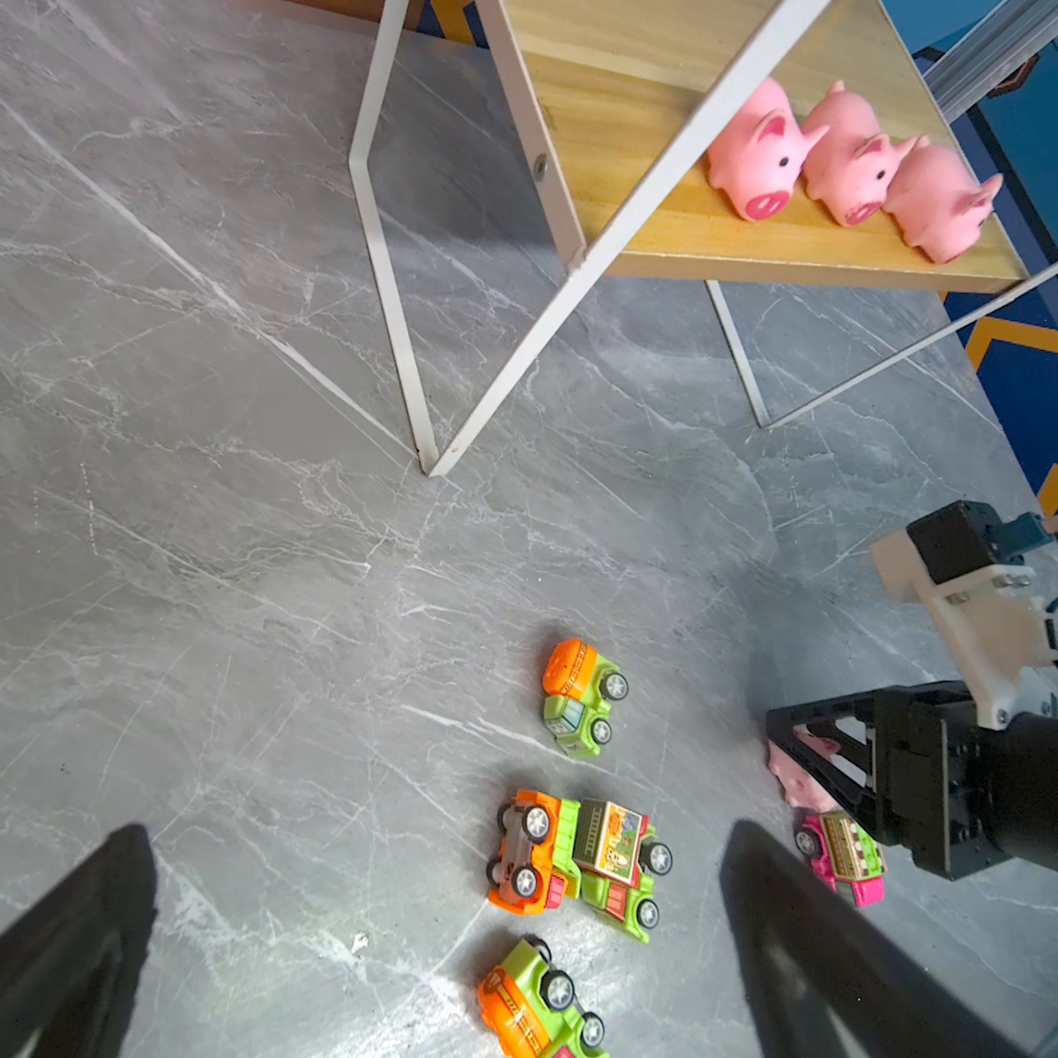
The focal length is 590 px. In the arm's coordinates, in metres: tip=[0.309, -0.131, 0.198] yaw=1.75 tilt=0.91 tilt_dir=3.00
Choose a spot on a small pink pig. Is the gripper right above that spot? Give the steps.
Small pink pig: pixel (759, 148)
Where the gripper would land: (284, 804)
Error right in the image ≈ 0.119 m
Error up in the image ≈ 0.201 m
Image right, in the arm's axes = (cos(yaw), sin(yaw)) = (cos(1.75), sin(1.75)) = (-0.178, 0.984)
Image up, in the arm's axes = (-sin(yaw), cos(yaw)) = (-0.984, -0.178)
Move = error right × image right + error up × image up = 0.119 × (-0.178, 0.984) + 0.201 × (-0.984, -0.178) = (-0.219, 0.081) m
Target = tip + move = (0.309, -0.131) + (-0.219, 0.081) = (0.090, -0.050) m
Distance to move = √((-0.219)² + 0.081²) = 0.233 m
Lined up (within 0.02 m)? 0.233 ≥ 0.02, so no
